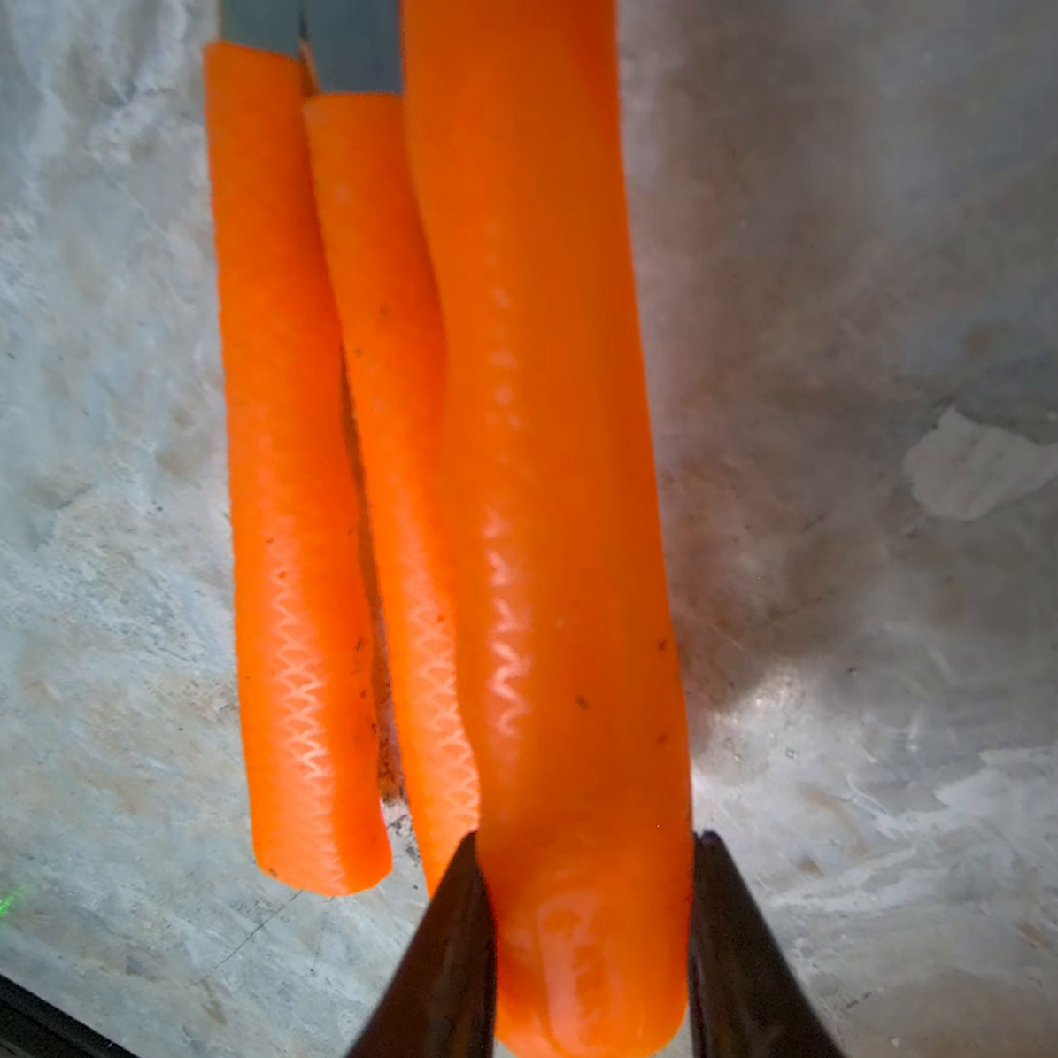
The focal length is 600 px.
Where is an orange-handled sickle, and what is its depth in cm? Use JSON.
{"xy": [300, 603], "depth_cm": 10.1}
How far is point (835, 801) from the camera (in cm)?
11.0
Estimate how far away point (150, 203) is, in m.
0.10
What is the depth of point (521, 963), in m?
0.07
